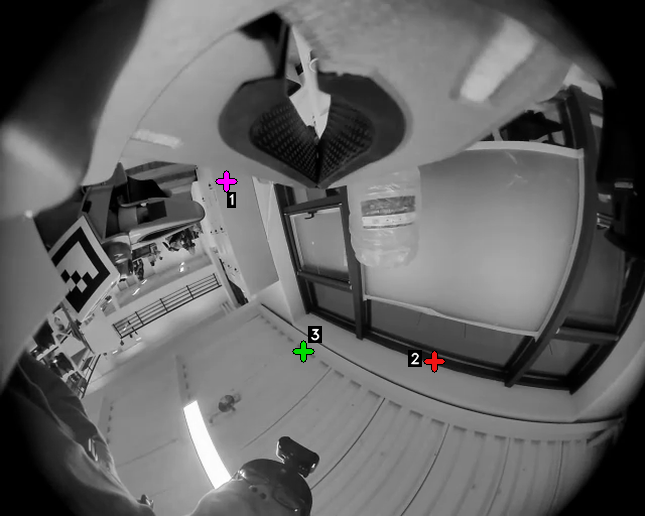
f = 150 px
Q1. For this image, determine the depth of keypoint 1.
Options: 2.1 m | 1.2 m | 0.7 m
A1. 1.2 m

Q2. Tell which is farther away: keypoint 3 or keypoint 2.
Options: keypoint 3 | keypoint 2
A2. keypoint 3

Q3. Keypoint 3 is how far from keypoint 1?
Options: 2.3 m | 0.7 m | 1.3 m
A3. 2.3 m

